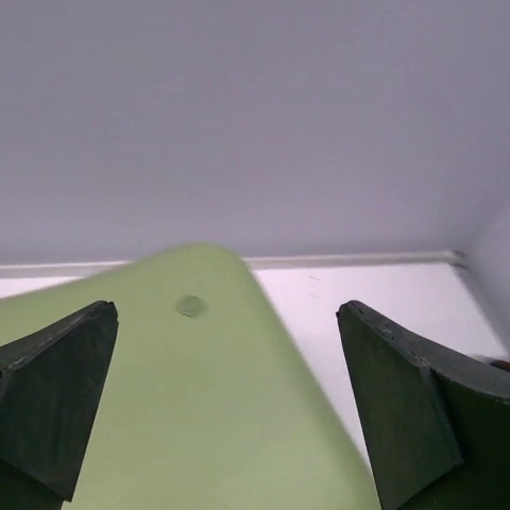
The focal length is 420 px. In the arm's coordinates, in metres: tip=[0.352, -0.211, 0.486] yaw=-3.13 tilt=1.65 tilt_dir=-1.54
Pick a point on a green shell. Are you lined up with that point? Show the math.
Green shell: pixel (219, 404)
Going straight down, the gripper lands at: (177, 492)
Offset right in the picture ≈ 0.031 m
Offset up in the picture ≈ 0.077 m
Picture right, in the arm's axes = (cos(yaw), sin(yaw)) = (cos(-3.13), sin(-3.13)) = (-1.000, -0.012)
Picture up, in the arm's axes = (-sin(yaw), cos(yaw)) = (0.012, -1.000)
Move = offset right × picture right + offset up × picture up = 0.031 × (-1.000, -0.012) + 0.077 × (0.012, -1.000) = (-0.030, -0.077) m
Goal = tip + move = (0.352, -0.211) + (-0.030, -0.077) = (0.322, -0.288) m
Distance to move = √((-0.030)² + (-0.077)²) = 0.083 m
Lined up (within 0.02 m)? 0.083 ≥ 0.02, so no
